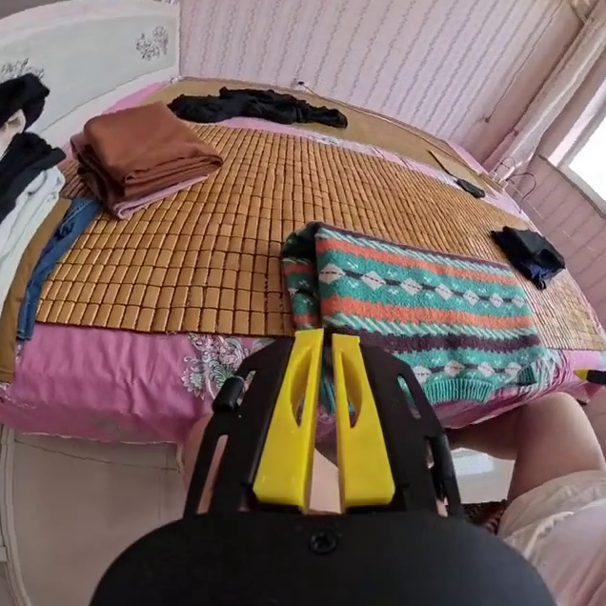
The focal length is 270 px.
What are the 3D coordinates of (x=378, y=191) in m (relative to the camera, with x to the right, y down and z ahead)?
(0.256, -0.396, 0.876)

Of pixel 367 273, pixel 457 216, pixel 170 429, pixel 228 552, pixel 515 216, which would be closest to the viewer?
pixel 228 552

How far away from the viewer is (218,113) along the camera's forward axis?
0.979 meters

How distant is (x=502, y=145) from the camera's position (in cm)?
188.4

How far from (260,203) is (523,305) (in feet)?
2.373

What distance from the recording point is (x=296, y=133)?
3.440ft

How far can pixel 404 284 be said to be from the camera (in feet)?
1.596

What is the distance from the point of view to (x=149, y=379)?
35.6 cm

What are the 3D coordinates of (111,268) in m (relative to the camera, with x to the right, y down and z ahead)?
(-0.371, -0.074, 0.448)

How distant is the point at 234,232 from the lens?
1.844 ft

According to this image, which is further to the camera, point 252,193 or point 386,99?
point 386,99

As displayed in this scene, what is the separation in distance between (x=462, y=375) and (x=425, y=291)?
0.184 metres

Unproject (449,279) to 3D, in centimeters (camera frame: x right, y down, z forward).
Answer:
(31.7, -5.7, 53.0)

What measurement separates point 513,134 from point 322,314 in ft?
9.455

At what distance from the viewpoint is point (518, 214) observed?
53.42 inches

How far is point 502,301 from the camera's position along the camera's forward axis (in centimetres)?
54.4

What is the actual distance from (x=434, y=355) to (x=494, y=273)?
12.88 inches

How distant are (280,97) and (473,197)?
1127mm

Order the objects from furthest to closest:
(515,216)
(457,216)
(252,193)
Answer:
1. (515,216)
2. (457,216)
3. (252,193)

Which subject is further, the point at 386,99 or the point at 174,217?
the point at 386,99

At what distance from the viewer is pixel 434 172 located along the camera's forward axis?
4.053ft

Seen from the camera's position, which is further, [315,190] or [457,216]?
[457,216]

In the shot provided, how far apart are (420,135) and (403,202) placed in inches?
55.77
